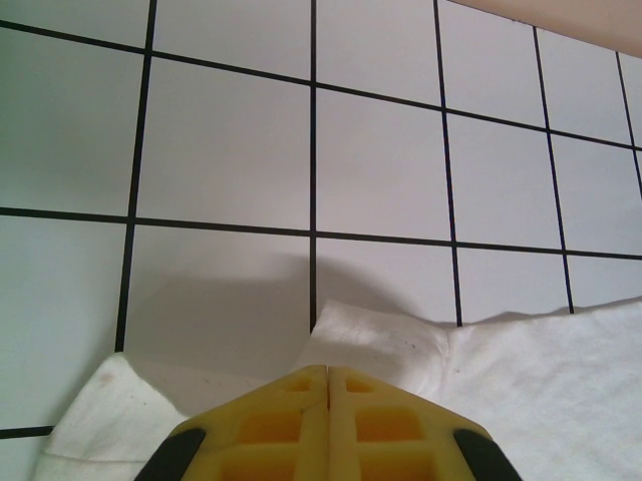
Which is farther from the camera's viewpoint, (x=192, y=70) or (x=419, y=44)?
(x=419, y=44)

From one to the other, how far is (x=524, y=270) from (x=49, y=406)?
294 millimetres

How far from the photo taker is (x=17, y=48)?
0.205 metres

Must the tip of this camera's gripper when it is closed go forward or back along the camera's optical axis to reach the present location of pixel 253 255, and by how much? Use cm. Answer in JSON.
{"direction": "forward", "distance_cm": 12.9}

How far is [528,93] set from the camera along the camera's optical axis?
31.9 cm

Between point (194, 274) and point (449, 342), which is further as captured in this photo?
point (449, 342)

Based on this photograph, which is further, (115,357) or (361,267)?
(361,267)

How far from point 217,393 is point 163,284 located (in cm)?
6.3

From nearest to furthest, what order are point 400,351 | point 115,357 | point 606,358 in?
point 115,357
point 400,351
point 606,358

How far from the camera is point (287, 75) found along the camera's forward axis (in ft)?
0.828

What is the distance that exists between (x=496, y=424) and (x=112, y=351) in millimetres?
230

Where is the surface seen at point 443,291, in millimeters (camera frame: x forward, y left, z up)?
(258, -81, -31)

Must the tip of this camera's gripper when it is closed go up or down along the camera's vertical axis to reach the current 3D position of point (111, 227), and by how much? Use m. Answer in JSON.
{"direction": "up", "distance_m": 0.042}

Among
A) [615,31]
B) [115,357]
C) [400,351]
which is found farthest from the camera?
[615,31]

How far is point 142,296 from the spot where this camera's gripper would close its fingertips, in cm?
14.1

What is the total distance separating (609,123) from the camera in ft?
1.131

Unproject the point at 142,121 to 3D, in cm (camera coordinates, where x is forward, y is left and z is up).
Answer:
(21.8, 9.7, 6.7)

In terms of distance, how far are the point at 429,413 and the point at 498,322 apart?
223mm

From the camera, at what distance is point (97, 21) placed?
22.1cm

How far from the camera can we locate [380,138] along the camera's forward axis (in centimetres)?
26.5

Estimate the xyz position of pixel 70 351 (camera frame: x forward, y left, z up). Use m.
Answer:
(0.186, 0.118, -0.051)

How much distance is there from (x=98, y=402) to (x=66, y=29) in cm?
19.7

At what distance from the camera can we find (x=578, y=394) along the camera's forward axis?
0.276m

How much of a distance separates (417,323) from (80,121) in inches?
8.77

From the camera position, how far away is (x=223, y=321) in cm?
21.1

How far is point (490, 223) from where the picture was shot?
281 millimetres

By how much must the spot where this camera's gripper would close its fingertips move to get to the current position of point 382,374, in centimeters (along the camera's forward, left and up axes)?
(13.9, -3.6, -4.3)
